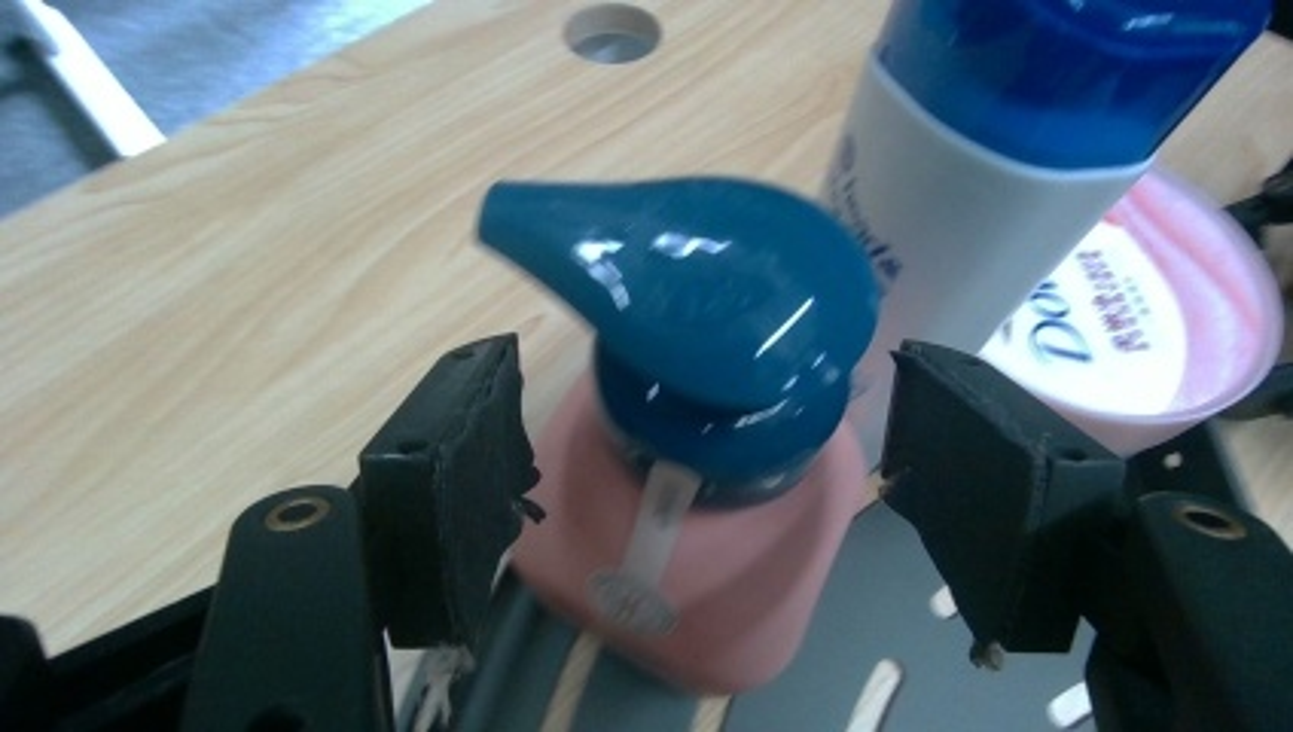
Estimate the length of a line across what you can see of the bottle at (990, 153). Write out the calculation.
Physical size: about 4.4 cm
Opposite edges: (876, 47), (1079, 237)
Size in pixels = sqrt((1079 - 876)^2 + (237 - 47)^2) = 278 px
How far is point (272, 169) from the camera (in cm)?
28.6
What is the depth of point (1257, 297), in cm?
17.3
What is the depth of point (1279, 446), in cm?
23.2
